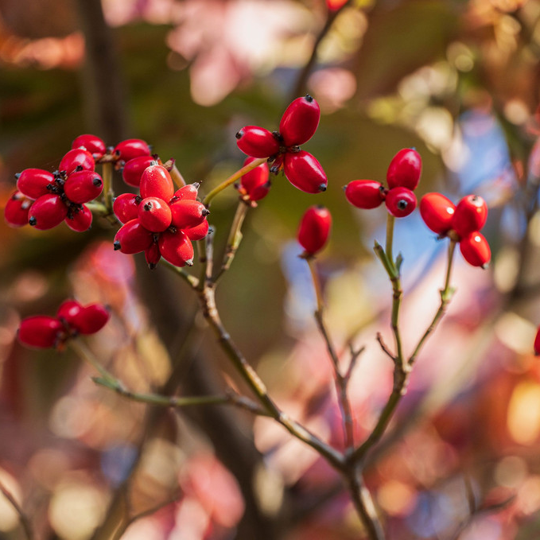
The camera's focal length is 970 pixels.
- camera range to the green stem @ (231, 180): 22 centimetres
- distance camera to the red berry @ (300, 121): 21 centimetres
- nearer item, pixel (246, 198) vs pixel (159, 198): pixel (159, 198)
